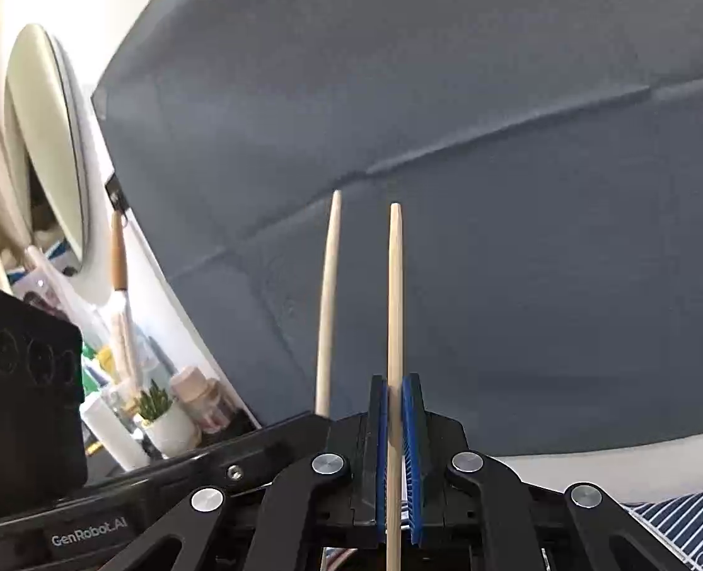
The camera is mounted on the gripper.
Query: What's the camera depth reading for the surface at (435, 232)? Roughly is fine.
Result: ~280 mm
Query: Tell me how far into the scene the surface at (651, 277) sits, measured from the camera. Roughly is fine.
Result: ~208 mm
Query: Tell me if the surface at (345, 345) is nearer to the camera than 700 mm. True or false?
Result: true
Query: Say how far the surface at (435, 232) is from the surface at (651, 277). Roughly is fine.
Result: ~163 mm
